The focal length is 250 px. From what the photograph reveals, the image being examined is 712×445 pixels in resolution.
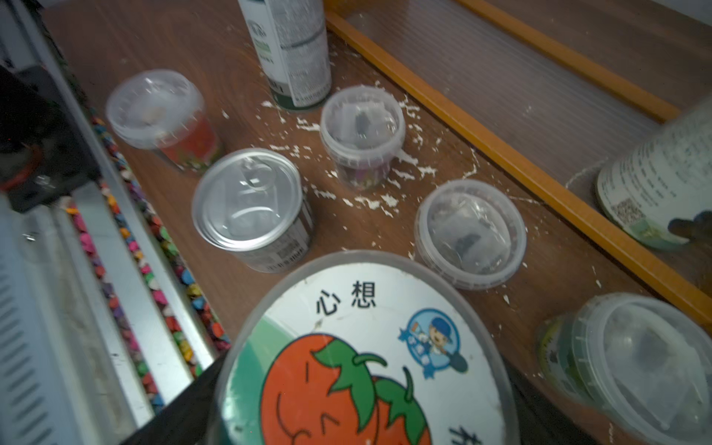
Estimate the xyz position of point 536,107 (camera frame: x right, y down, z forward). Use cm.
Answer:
(21.2, -12.0, 29.4)

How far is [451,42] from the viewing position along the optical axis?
1.120 ft

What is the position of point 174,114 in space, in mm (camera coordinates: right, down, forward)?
(-151, -80, 206)

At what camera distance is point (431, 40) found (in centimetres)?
34.3

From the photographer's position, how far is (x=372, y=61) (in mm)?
297

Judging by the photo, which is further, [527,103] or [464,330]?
[527,103]

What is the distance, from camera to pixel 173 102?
0.692 ft

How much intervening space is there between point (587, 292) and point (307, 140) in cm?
29.3

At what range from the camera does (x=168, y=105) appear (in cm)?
20.9

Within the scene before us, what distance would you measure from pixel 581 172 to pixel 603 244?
0.290 feet

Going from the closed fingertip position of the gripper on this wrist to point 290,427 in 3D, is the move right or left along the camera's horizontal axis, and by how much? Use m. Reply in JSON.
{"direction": "left", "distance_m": 0.017}

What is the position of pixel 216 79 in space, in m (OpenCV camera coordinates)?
(-0.177, -0.162, 0.313)

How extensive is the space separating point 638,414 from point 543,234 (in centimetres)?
13.4

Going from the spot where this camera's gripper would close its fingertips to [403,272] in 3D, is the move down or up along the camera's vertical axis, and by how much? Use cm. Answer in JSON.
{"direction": "up", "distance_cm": 3.4}

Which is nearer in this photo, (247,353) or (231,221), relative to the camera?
(247,353)

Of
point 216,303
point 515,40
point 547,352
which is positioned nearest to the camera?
point 547,352

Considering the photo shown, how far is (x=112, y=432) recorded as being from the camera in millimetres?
172

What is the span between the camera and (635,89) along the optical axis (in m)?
0.30

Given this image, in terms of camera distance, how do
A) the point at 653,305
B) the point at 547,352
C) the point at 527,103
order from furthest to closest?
the point at 527,103 > the point at 547,352 > the point at 653,305

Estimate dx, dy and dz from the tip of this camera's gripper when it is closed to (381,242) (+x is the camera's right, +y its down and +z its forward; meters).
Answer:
(0.022, -0.029, 0.133)

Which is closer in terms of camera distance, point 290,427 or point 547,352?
point 290,427

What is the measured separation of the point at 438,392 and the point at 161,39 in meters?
0.49

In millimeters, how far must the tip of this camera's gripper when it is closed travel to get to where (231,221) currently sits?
128

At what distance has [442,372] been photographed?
0.219 feet

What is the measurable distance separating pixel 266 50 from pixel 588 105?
0.36 metres

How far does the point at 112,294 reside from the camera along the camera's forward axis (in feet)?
0.70

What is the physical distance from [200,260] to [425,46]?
360 millimetres
